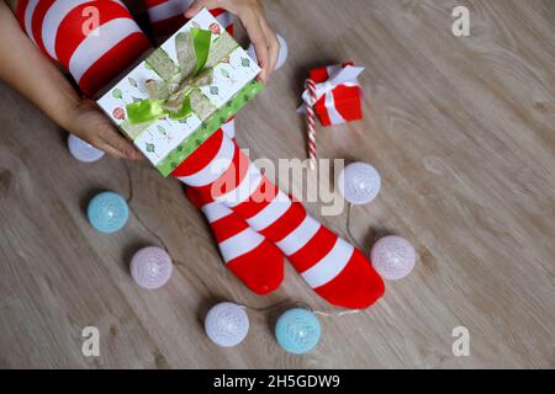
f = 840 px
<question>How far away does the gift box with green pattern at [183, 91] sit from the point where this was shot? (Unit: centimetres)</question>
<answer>About 96.6cm</answer>
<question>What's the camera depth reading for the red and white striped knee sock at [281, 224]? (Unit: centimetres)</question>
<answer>About 119.9cm</answer>
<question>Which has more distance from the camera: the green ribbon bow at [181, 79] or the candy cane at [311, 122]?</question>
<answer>The candy cane</answer>
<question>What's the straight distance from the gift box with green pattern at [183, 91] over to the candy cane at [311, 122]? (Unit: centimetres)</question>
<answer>About 30.8cm</answer>
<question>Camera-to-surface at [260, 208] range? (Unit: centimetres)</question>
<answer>About 118.2cm</answer>
